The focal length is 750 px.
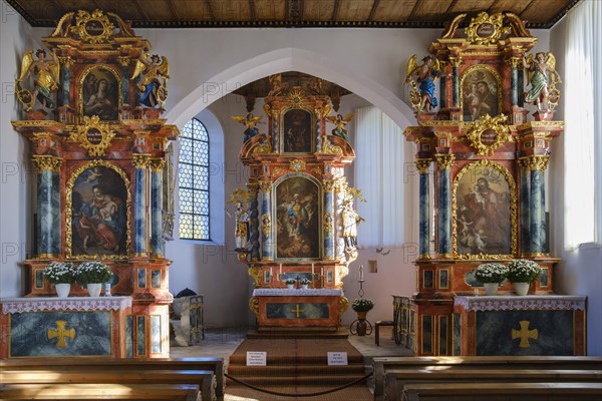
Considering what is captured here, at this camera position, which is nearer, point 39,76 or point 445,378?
point 445,378

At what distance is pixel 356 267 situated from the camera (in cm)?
2011

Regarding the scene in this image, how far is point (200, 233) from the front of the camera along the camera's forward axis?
1995 centimetres

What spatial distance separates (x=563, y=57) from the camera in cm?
1213

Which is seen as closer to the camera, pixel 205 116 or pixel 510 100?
pixel 510 100

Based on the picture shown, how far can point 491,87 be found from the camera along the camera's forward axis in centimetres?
1259

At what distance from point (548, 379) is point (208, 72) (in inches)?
333

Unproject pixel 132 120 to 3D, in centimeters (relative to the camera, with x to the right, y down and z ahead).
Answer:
(-270, -128, 1212)

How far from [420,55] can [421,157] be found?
5.97ft

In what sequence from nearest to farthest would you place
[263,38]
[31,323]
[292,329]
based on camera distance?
[31,323], [263,38], [292,329]

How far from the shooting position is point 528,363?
7.23 metres

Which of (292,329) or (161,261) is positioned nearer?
(161,261)

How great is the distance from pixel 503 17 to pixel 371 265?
870 centimetres

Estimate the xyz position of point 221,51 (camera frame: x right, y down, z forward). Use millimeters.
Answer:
(-1373, -2566, 12984)

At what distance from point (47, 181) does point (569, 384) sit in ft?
29.4

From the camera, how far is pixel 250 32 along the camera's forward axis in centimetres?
1303

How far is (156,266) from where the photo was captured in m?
12.1

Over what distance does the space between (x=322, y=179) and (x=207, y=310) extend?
478 cm

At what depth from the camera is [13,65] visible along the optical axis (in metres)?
11.7

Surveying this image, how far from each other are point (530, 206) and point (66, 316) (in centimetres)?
734

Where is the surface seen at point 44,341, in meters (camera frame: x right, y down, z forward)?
(-3.71, 2.04, 10.91)

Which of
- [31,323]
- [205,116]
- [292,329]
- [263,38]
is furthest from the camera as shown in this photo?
[205,116]

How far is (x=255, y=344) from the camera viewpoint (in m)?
14.9
